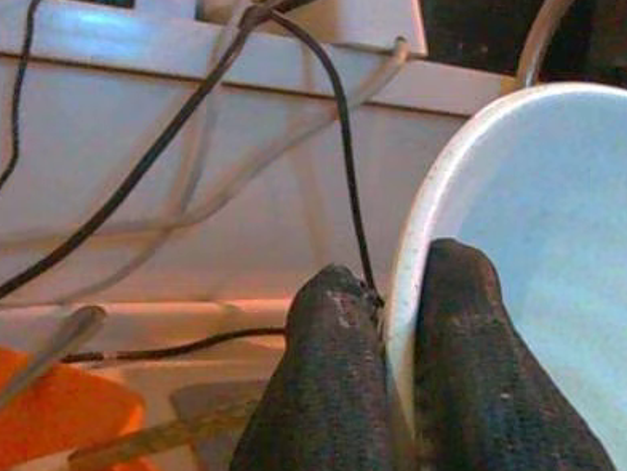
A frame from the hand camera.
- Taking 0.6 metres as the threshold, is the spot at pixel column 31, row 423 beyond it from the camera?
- no
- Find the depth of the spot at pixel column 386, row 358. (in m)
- 0.078 metres
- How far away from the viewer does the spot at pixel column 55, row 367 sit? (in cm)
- 31.4 centimetres
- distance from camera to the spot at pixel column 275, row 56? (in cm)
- 45.2 centimetres
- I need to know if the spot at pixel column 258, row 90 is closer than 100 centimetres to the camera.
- yes
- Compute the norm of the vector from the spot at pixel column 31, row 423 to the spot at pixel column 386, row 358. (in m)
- 0.261 metres
